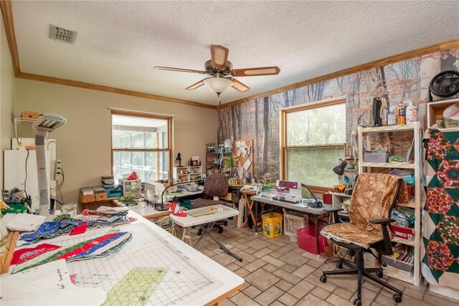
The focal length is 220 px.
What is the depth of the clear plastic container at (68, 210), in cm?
228.5
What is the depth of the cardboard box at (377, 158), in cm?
261.5
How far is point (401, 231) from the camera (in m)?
2.36
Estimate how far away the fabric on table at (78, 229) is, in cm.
157.6
